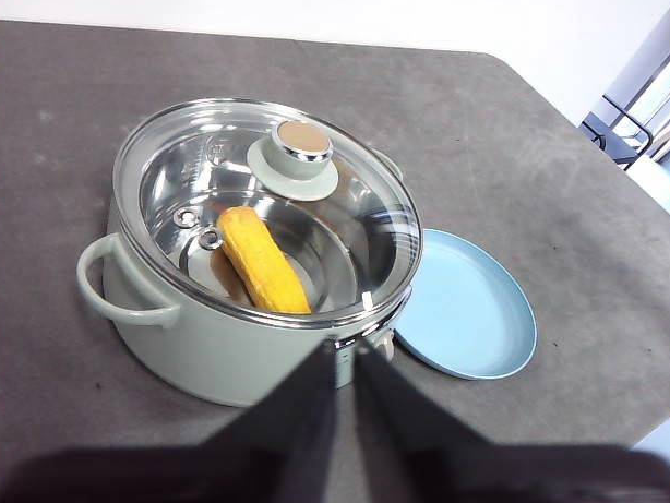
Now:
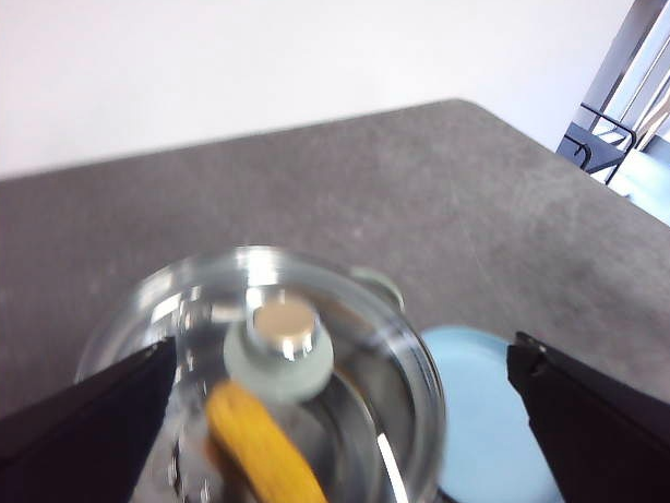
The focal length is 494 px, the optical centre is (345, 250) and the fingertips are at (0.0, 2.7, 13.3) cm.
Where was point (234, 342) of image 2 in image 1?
[256, 151]
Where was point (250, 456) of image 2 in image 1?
[251, 258]
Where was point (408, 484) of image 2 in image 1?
[375, 296]
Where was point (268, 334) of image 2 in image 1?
[288, 143]
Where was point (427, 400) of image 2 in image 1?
[407, 244]
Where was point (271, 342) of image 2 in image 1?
[289, 146]
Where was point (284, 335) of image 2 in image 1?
[301, 149]
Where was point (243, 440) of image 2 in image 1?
[247, 247]
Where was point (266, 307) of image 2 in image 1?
[291, 122]
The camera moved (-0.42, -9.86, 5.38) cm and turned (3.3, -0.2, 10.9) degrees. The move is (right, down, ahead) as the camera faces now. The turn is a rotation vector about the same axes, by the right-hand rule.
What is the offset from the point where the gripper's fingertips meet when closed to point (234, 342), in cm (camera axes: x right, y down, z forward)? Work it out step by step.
In image 1: (256, 151)
Lens distortion: small
Without the rotation = (256, 151) rotated by (-3.3, 0.2, -10.9) degrees = (244, 198)
Shift in y = 198 - 342 = -144 px
Pixels from centre = 198 - 250 = -52 px
Depth = (focal length * move down - pixels from centre * move ahead) / shift = (494 * (-9.86) - (-52) * 5.38) / (-144) = (-4870.84 - (-279.76)) / (-144) = -4591.08 / (-144) = 31.9 cm
Right of the camera = (x - centre x) * depth / focal length = (234 - 345) * 31.9 / 494 = -7.2 cm
Down from the camera = (y - centre y) * depth / focal length = (342 - 250) * 31.9 / 494 = 5.9 cm
Offset = (right, down, depth) - fingertips = (-7.2, 5.9, 31.9) - (0.0, 2.7, 13.3) = (-7.2, 3.2, 18.6) cm
Is that point where the fingertips would close? no
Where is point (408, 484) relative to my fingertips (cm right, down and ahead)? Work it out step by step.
In image 1: (375, 296)
Lens distortion: small
Without the rotation = (375, 296) rotated by (-3.3, 0.2, -10.9) degrees = (388, 318)
Shift in y = 318 - 484 = -166 px
Pixels from centre = 318 - 250 = 68 px
Depth = (focal length * move down - pixels from centre * move ahead) / shift = (494 * (-9.86) - 68 * 5.38) / (-166) = (-4870.84 - 365.84) / (-166) = -5236.68 / (-166) = 31.5 cm
Right of the camera = (x - centre x) * depth / focal length = (408 - 345) * 31.5 / 494 = 4.0 cm
Down from the camera = (y - centre y) * depth / focal length = (484 - 250) * 31.5 / 494 = 14.9 cm
Offset = (right, down, depth) - fingertips = (4.0, 14.9, 31.5) - (0.0, 2.7, 13.3) = (4.0, 12.2, 18.2) cm
Is that point where the fingertips would close? no
